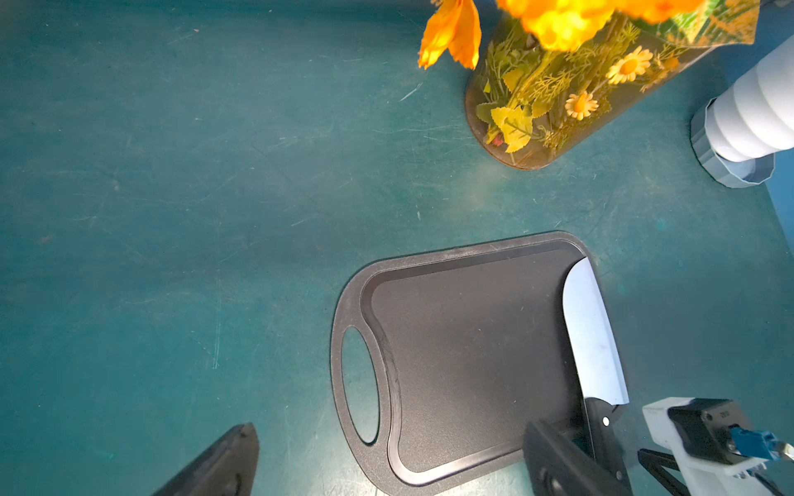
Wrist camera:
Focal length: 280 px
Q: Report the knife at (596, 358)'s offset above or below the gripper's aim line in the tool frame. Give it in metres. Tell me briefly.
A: Move the gripper 0.141 metres down.
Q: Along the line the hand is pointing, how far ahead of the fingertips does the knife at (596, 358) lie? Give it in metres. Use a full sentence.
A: Counting only the direction the gripper points, the knife at (596, 358) is ahead of the jaw tips by 0.162 metres.
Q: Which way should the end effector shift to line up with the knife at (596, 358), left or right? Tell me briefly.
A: The knife at (596, 358) is positioned to the gripper's right.
